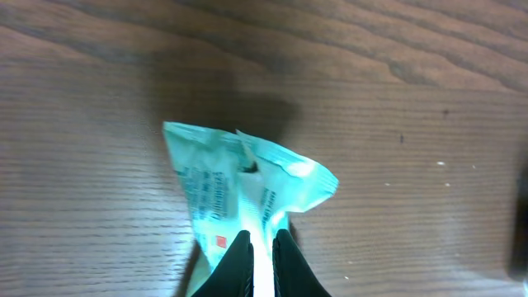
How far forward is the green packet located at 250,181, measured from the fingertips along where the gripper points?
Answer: Something like 1.3 in.
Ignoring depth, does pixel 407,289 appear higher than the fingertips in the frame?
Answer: No.
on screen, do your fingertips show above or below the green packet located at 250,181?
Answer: In the frame, the fingertips are below the green packet located at 250,181.
